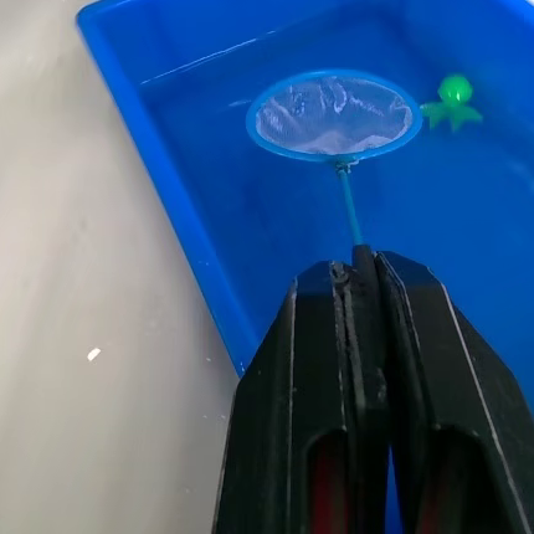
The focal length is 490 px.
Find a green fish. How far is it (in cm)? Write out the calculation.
Position in the image: (455, 92)
Opposite edges: (423, 114), (471, 96)
Size in pixels = sqrt((471 - 423)**2 + (114 - 96)**2) = 51 px
Real size ~ 2.6 cm
Depth = focal length * real size / size in pixels = 490 * 2.6 / 51 = 25.0 cm
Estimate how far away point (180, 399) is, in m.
0.206
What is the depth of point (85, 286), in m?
0.238
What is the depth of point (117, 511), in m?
0.185
